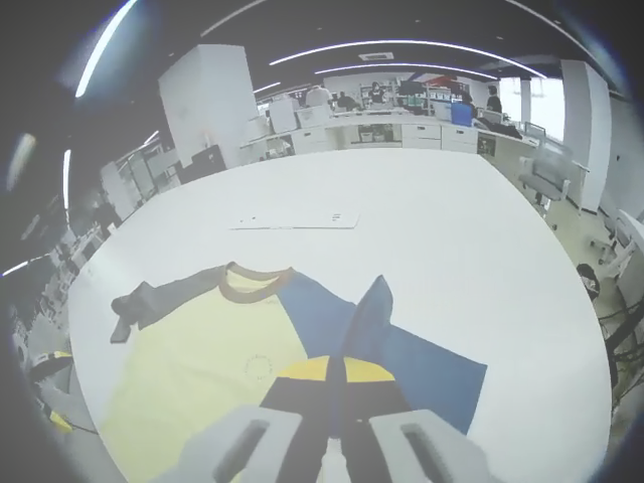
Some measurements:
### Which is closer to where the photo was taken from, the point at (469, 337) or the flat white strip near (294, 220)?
the point at (469, 337)

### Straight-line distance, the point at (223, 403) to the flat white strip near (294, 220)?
34.8 centimeters

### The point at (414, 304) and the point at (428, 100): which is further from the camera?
the point at (428, 100)

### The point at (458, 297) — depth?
22.5 centimeters

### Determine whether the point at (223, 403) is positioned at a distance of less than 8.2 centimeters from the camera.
no

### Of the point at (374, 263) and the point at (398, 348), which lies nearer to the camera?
the point at (398, 348)

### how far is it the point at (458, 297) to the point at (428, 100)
545.5 centimeters

